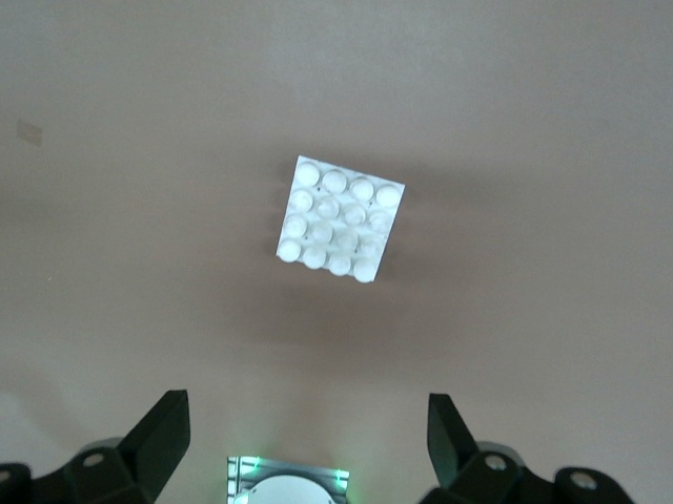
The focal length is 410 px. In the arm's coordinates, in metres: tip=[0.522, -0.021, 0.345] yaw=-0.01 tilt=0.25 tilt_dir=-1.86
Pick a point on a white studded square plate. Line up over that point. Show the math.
White studded square plate: at (342, 209)
Where the gripper would land: (346, 205)
Gap right in the image ≈ -0.005 m
Gap up in the image ≈ -0.004 m
Image right, in the arm's axes = (cos(yaw), sin(yaw)) = (cos(-0.01), sin(-0.01)) = (1.000, -0.010)
Image up, in the arm's axes = (-sin(yaw), cos(yaw)) = (0.010, 1.000)
Move = gap right * image right + gap up * image up = -0.005 * (1.000, -0.010) + (-0.004) * (0.010, 1.000) = (-0.005, -0.004) m
Target = tip + move = (0.522, -0.021) + (-0.005, -0.004) = (0.517, -0.025) m
Length of the move = sqrt((-0.005)^2 + (-0.004)^2) = 0.006 m
Lined up to begin with (within 0.02 m)? 0.006 < 0.02, so yes
